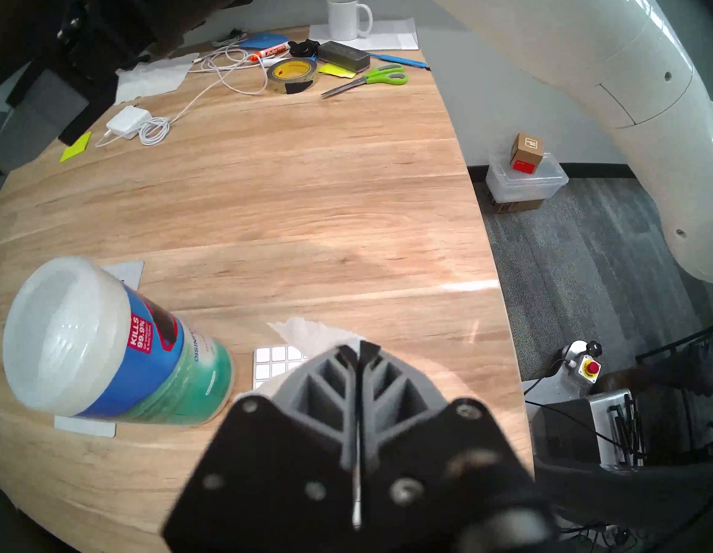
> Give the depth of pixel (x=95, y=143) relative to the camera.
22.3 inches.
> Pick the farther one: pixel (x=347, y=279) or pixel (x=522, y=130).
Pixel (x=522, y=130).
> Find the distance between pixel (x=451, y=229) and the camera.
16.6 inches.
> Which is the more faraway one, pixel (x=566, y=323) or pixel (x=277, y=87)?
Pixel (x=566, y=323).
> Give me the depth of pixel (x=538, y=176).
46.4 inches.
